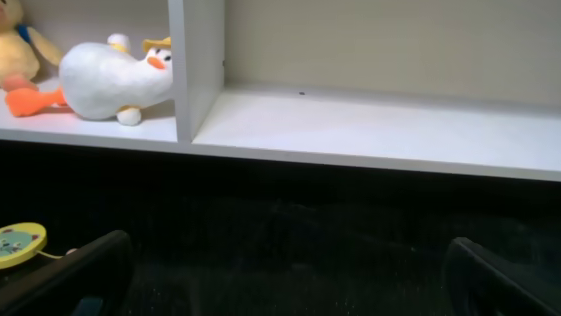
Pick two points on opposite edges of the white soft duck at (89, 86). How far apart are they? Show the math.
Actual size ≈ 8.3 cm
Edge pixels: (87, 118), (93, 43)
Size in pixels = sqrt((93 - 87)^2 + (118 - 43)^2) = 75 px
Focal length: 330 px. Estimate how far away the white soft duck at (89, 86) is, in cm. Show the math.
Depth = focal length * actual size / size in pixels = 330 * 8.3 / 75 = 36.5 cm
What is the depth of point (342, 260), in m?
0.344
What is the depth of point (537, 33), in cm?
47.5
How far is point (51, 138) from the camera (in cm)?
34.8
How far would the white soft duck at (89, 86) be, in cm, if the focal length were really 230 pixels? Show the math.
Depth = focal length * actual size / size in pixels = 230 * 8.3 / 75 = 25.5 cm
